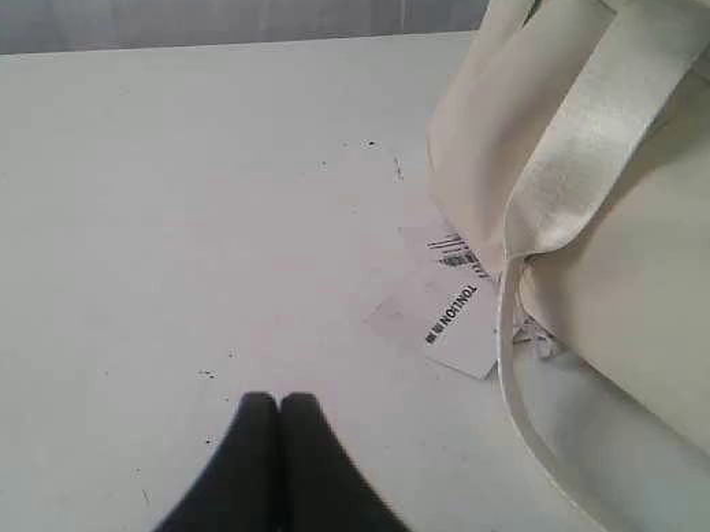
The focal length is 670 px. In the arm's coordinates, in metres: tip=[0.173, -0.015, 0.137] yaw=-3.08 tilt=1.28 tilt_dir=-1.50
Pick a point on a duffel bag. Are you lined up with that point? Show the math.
Duffel bag: at (628, 335)
Where the gripper would land if it went straight down: below the image
Gap right in the image ≈ 0.139 m
Gap up in the image ≈ 0.122 m
Image right, in the arm's axes = (cos(yaw), sin(yaw)) = (cos(-3.08), sin(-3.08)) = (-0.998, -0.062)
Image up, in the arm's axes = (-sin(yaw), cos(yaw)) = (0.062, -0.998)
Move = gap right × image right + gap up × image up = 0.139 × (-0.998, -0.062) + 0.122 × (0.062, -0.998) = (-0.131, -0.130) m
New position = tip + move = (0.173, -0.015) + (-0.131, -0.130) = (0.042, -0.145) m
Length of the move = √((-0.131)² + (-0.130)²) = 0.185 m
Lined up (within 0.02 m)? 0.185 ≥ 0.02, so no
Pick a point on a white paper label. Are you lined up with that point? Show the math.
White paper label: at (457, 313)
Where the gripper would land if it went straight down: below the image
Gap right in the image ≈ 0.090 m
Gap up in the image ≈ 0.180 m
Image right, in the arm's axes = (cos(yaw), sin(yaw)) = (cos(-3.08), sin(-3.08)) = (-0.998, -0.062)
Image up, in the arm's axes = (-sin(yaw), cos(yaw)) = (0.062, -0.998)
Move = gap right × image right + gap up × image up = 0.090 × (-0.998, -0.062) + 0.180 × (0.062, -0.998) = (-0.079, -0.185) m
New position = tip + move = (0.173, -0.015) + (-0.079, -0.185) = (0.094, -0.200) m
Length of the move = √((-0.079)² + (-0.185)²) = 0.201 m
Lined up (within 0.02 m)? 0.201 ≥ 0.02, so no
